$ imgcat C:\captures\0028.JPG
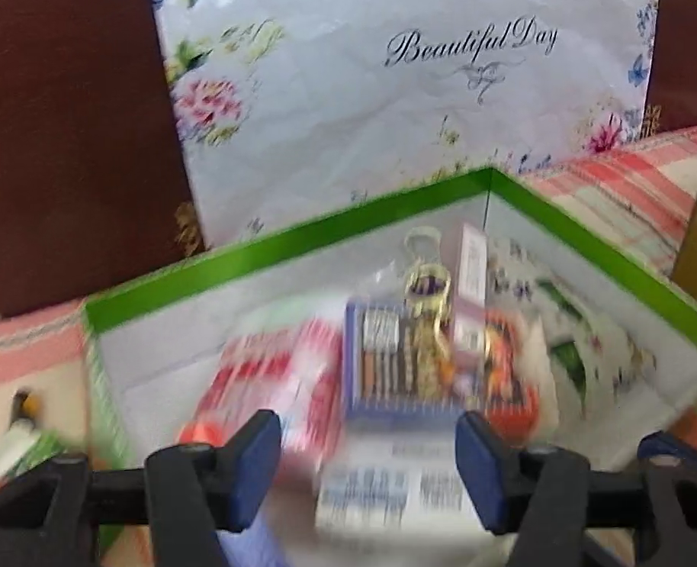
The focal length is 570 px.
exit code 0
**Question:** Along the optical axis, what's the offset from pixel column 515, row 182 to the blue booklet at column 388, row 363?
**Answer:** roughly -11 centimetres

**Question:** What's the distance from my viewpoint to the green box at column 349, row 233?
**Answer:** roughly 34 centimetres

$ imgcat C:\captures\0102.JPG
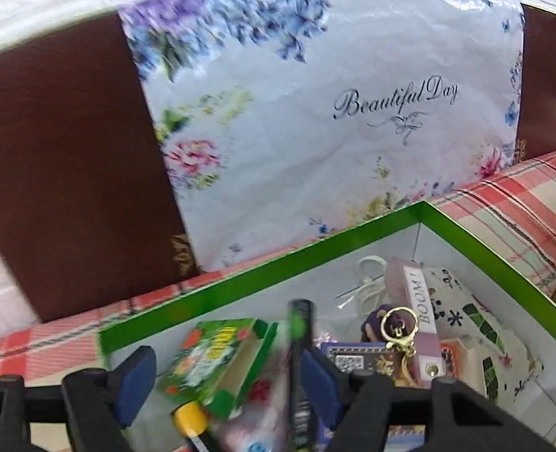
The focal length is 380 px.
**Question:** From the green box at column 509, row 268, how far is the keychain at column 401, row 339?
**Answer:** roughly 11 centimetres

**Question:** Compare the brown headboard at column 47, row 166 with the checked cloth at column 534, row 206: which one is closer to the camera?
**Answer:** the brown headboard

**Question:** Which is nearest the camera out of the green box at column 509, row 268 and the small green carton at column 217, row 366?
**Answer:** the small green carton

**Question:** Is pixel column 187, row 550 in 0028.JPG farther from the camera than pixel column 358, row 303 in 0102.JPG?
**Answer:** no

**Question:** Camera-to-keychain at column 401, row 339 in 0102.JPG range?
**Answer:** roughly 20 centimetres

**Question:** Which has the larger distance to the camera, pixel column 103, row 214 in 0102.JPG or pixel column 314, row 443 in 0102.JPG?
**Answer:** pixel column 103, row 214 in 0102.JPG

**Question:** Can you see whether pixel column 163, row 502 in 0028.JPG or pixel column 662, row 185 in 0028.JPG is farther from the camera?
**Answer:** pixel column 662, row 185 in 0028.JPG

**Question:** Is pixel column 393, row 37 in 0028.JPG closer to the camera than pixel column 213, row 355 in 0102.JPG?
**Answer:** no

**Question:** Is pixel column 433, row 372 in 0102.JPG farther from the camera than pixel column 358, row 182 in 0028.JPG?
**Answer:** no

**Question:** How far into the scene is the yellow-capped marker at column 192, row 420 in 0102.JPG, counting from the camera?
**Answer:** roughly 17 centimetres

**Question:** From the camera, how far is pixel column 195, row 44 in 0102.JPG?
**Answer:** roughly 25 centimetres

